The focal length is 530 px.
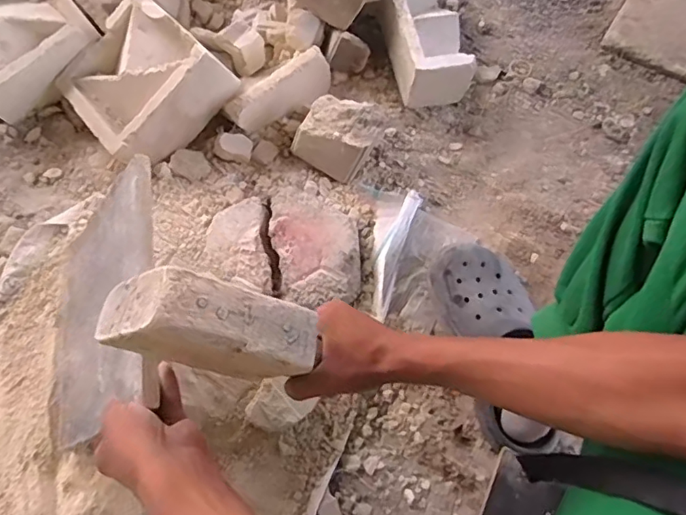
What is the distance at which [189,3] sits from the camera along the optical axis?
90.3cm

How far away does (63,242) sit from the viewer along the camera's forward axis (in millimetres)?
731

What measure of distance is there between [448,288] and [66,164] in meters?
0.597

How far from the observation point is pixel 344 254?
704mm

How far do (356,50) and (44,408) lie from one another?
653 millimetres

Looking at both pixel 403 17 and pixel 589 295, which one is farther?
pixel 403 17

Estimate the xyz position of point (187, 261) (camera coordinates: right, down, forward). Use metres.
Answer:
(-0.208, 0.004, 0.711)

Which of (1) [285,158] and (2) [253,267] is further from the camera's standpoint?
(1) [285,158]

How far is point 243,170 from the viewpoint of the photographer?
793 millimetres

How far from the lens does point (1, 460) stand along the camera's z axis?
62.4cm

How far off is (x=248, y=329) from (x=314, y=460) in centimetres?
33.0

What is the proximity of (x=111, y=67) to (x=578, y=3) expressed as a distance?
0.814m

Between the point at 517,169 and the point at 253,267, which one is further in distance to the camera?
the point at 517,169

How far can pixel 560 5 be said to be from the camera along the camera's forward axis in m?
0.925

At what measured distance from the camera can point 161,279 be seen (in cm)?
36.8

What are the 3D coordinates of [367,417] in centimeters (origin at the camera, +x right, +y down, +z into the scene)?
(3.0, 20.2, 69.6)

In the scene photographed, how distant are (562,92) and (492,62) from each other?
0.125 m

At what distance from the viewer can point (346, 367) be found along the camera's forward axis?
46.4 centimetres

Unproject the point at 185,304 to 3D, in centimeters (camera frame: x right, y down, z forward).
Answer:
(-10.8, 3.1, 36.6)

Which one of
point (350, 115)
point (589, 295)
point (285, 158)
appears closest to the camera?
point (589, 295)

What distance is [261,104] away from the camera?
77.2 cm

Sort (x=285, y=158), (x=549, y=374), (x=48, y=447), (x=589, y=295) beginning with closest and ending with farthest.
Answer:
(x=549, y=374)
(x=589, y=295)
(x=48, y=447)
(x=285, y=158)

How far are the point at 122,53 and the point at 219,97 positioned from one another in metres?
0.171
